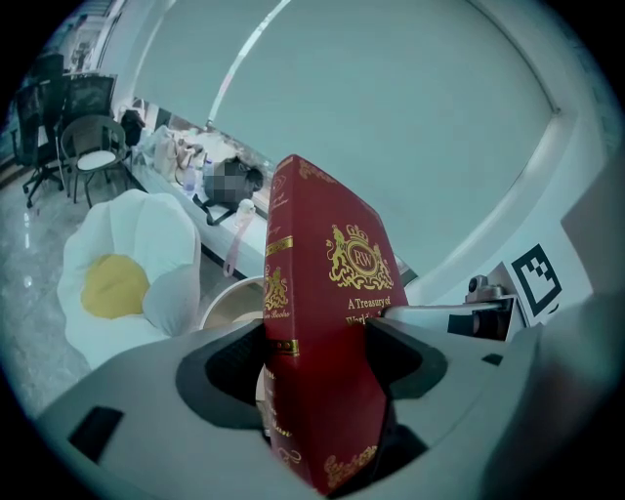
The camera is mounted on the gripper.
Please report the distance between the lens and the surface at (314,224). About 9.7 centimeters
I'd like the distance from the camera to the book at (327,293). About 8.3 centimeters
Is it the case that the surface at (433,206) lies farther from the camera than the surface at (339,346)? Yes
what is distance of the surface at (340,379) to the camera About 6.5 centimeters
